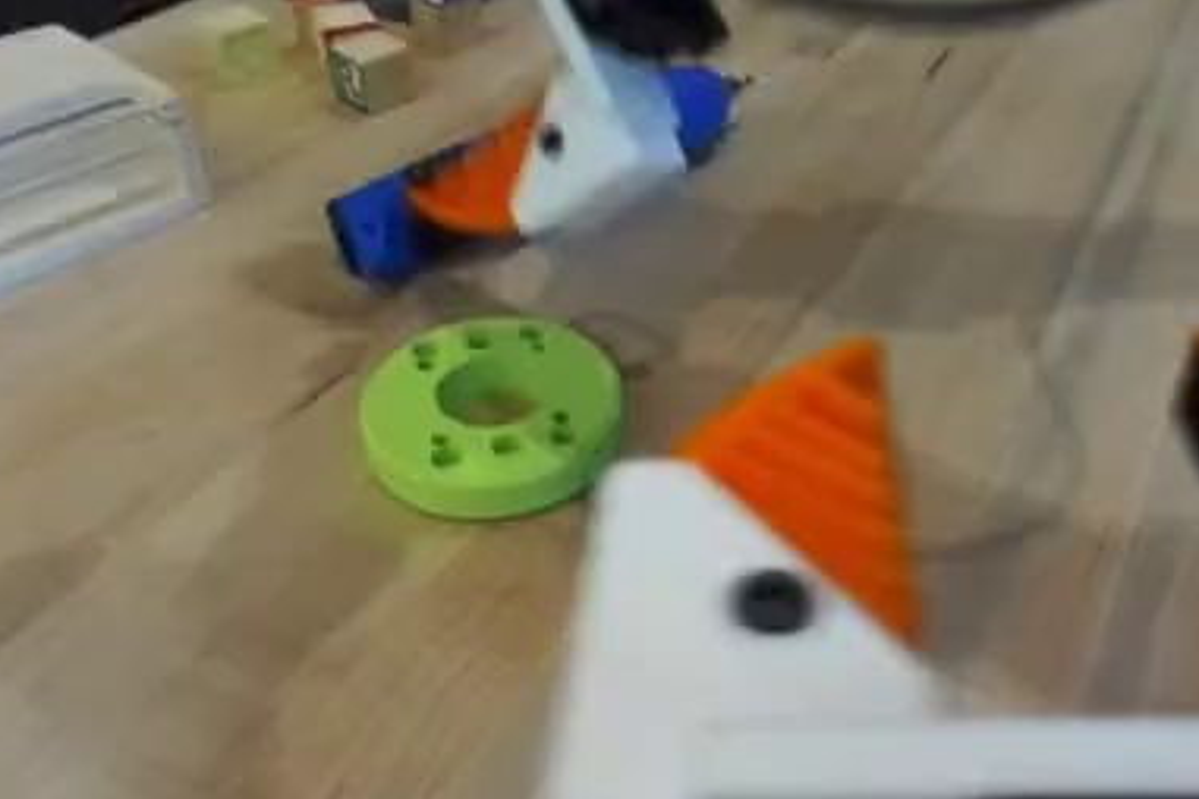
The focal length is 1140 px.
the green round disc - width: 0.085 m
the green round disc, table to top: 0.020 m
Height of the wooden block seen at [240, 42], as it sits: 0.029 m
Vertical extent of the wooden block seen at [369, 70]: 0.031 m
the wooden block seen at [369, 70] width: 0.039 m
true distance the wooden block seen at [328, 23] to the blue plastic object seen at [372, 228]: 0.202 m
